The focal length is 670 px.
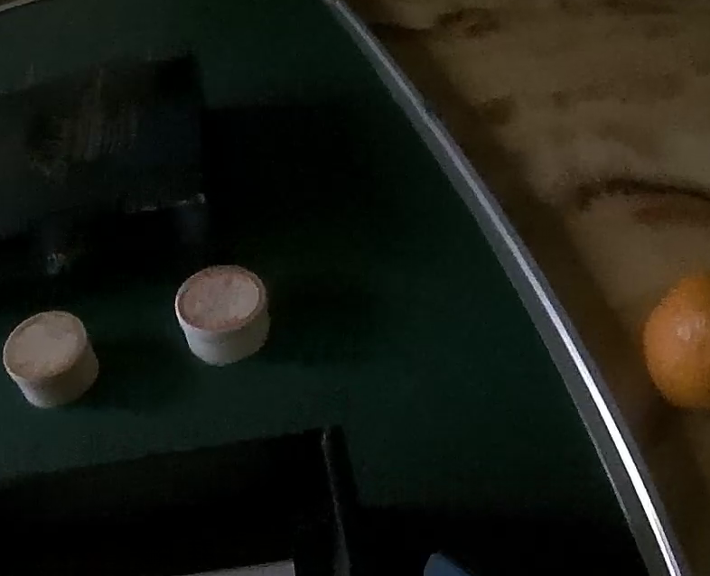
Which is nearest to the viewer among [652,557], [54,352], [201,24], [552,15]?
[652,557]

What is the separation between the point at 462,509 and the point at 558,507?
42mm

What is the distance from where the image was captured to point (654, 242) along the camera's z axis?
1.326ft

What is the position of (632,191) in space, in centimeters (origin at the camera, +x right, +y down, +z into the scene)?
(19.6, -7.2, 44.2)

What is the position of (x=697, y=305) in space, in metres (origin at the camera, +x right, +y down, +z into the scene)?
(0.165, 0.002, 0.292)

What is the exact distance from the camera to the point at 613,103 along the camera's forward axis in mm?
537

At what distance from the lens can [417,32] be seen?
61.1 cm

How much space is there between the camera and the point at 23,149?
0.35 m

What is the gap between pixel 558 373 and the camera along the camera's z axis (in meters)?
0.31

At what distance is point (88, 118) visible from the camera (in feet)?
1.21

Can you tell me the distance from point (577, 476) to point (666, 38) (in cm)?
60.2

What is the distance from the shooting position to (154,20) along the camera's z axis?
606 millimetres

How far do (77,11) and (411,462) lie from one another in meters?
0.61

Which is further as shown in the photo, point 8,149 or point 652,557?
point 8,149

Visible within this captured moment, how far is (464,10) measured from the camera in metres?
0.66

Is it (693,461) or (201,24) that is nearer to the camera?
(693,461)

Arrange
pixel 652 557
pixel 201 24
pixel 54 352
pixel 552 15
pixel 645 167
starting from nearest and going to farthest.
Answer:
pixel 652 557 → pixel 54 352 → pixel 645 167 → pixel 201 24 → pixel 552 15

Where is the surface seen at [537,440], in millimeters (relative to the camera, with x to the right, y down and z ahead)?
(81, 63, 282)

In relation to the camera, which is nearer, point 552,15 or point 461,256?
point 461,256

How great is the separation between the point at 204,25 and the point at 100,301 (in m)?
0.37

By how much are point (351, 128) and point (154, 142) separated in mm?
150

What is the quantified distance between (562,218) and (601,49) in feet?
1.03

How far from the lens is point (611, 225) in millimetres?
413
